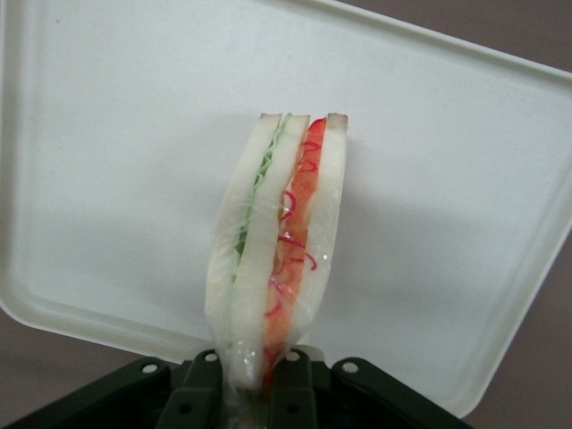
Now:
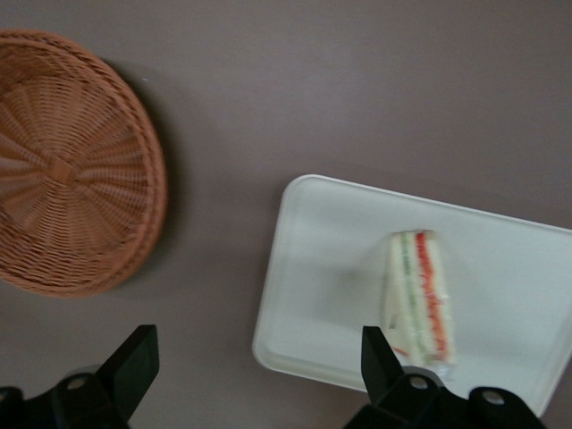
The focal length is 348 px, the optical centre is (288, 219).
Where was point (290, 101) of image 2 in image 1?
out of view
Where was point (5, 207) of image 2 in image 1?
out of view
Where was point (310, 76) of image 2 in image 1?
out of view
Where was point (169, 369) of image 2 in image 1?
out of view
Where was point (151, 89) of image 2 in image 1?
out of view
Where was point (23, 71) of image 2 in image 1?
out of view
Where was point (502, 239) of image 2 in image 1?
[423, 88]
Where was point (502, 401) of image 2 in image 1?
on the gripper
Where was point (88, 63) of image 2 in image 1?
out of view
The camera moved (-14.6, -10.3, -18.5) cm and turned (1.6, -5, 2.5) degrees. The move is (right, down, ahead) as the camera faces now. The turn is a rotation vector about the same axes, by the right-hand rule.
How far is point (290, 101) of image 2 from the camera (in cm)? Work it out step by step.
Same point in image 1: out of view, so can't triangulate
Estimated depth ~ 38.4 cm
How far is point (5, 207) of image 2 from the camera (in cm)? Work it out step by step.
Same point in image 1: out of view, so can't triangulate
Estimated depth ~ 44.0 cm
